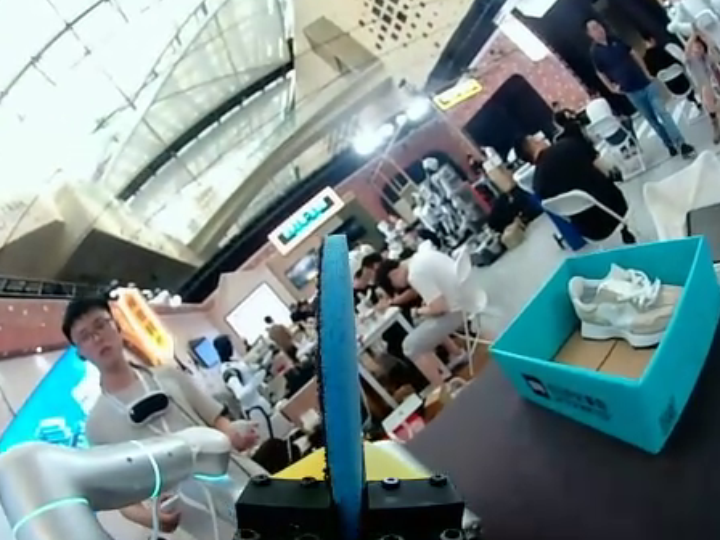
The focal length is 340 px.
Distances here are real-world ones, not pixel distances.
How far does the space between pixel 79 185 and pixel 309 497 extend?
590.0 centimetres

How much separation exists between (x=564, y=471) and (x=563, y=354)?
0.298 metres

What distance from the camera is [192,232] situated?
23.130 feet

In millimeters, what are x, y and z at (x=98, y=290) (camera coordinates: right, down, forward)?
(-4751, 173, 4838)

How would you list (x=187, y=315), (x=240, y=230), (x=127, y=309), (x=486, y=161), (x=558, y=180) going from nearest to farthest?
(x=558, y=180), (x=127, y=309), (x=486, y=161), (x=187, y=315), (x=240, y=230)

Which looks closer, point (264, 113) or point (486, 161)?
point (486, 161)

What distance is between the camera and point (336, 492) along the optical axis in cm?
7.3

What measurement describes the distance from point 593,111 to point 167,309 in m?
8.033

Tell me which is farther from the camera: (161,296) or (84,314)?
(161,296)

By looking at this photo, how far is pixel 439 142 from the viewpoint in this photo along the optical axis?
258.87 inches

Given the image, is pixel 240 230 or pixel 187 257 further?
pixel 240 230

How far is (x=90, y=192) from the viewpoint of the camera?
412.9 centimetres

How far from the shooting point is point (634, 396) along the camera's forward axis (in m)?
0.270

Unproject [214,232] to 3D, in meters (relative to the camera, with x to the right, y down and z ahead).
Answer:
(-3.289, -0.940, 7.208)

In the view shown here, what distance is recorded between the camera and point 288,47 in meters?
5.292

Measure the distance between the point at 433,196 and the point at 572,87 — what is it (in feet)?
14.373

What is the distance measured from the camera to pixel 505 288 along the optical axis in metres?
3.311

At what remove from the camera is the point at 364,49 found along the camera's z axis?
5808mm

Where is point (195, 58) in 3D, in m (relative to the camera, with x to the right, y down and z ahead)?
(-2.432, -3.355, 4.003)

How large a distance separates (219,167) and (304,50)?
2960 mm

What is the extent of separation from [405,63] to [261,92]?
2855 mm

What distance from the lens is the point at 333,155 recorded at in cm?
763.8

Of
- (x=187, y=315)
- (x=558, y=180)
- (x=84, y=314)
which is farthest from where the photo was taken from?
(x=187, y=315)
